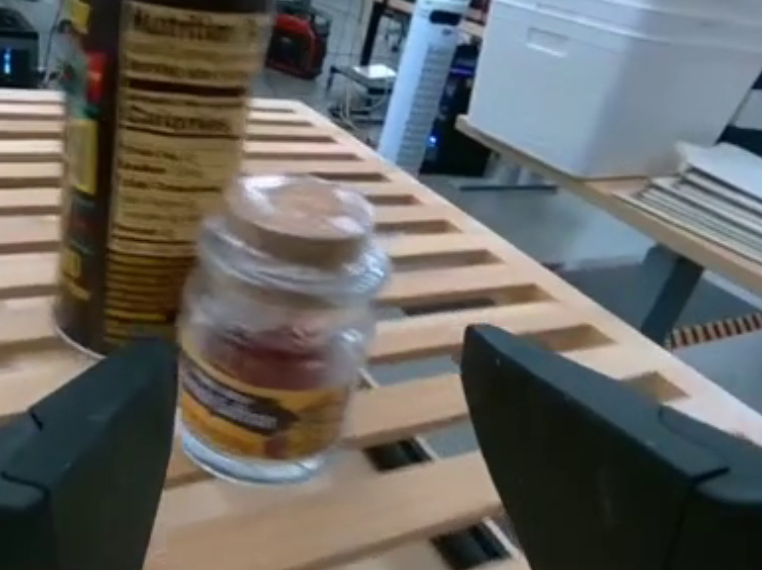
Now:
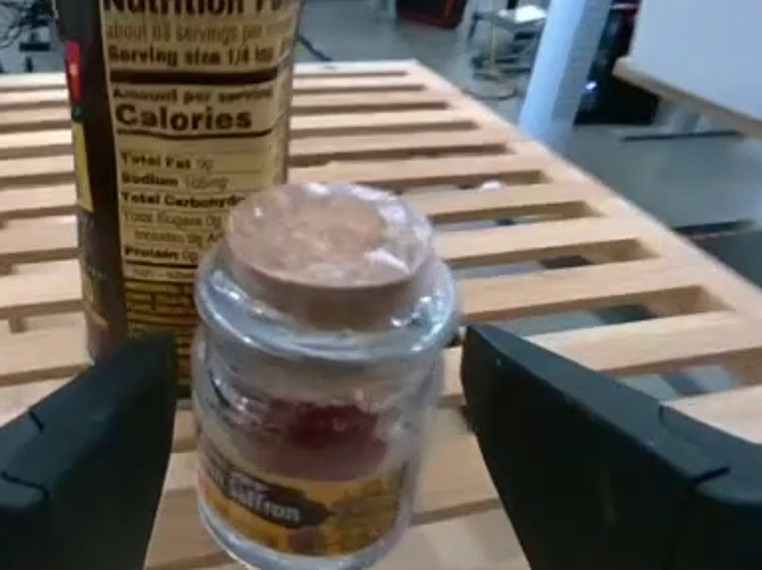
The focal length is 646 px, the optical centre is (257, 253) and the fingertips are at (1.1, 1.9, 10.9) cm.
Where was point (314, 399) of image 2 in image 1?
[290, 324]
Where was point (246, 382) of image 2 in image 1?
[238, 313]
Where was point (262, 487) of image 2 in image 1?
[244, 400]
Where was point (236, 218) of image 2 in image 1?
[233, 191]
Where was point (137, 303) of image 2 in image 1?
[117, 274]
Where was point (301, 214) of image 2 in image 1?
[280, 191]
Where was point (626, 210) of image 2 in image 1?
[478, 228]
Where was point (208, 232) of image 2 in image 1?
[186, 213]
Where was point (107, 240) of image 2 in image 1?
[97, 219]
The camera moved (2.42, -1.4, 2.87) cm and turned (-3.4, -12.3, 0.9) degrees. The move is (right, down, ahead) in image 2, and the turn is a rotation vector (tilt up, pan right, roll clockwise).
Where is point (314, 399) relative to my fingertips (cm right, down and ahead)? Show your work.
In image 1: (290, 324)
Lens distortion: small
Corrected for the turn = (290, 324) rotated by (3.4, 12.3, -0.9) degrees = (433, 285)
Parallax in x = 433 - 314 = 119 px
Pixels from centre = 433 - 257 = 176 px
Depth = (focal length * move right - pixels from centre * move ahead) / parallax = (646 * 2.42 - 176 * 2.87) / 119 = (1563.32 - 505.12) / 119 = 1058.2 / 119 = 8.9 cm
Right of the camera = (x - centre x) * depth / focal length = (314 - 257) * 8.9 / 646 = 0.8 cm
Down from the camera = (y - centre y) * depth / focal length = (399 - 253) * 8.9 / 646 = 2.0 cm
From the fingertips = (right, down, depth) - fingertips = (0.8, 2.0, 8.9) - (1.1, 1.9, 10.9) = (-0.3, 0.1, -2.0) cm
Would closing now pinch that exact spot? yes
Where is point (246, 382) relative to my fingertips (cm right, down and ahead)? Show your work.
In image 1: (238, 313)
Lens distortion: small
Corrected for the turn = (238, 313) rotated by (3.4, 12.3, -0.9) degrees = (379, 274)
Parallax in x = 379 - 246 = 133 px
Pixels from centre = 379 - 257 = 122 px
Depth = (focal length * move right - pixels from centre * move ahead) / parallax = (646 * 2.42 - 122 * 2.87) / 133 = (1563.32 - 350.14) / 133 = 1213.18 / 133 = 9.1 cm
Right of the camera = (x - centre x) * depth / focal length = (246 - 257) * 9.1 / 646 = -0.2 cm
Down from the camera = (y - centre y) * depth / focal length = (382 - 253) * 9.1 / 646 = 1.8 cm
From the fingertips = (right, down, depth) - fingertips = (-0.2, 1.8, 9.1) - (1.1, 1.9, 10.9) = (-1.3, -0.1, -1.8) cm
Would closing now pinch that exact spot? yes
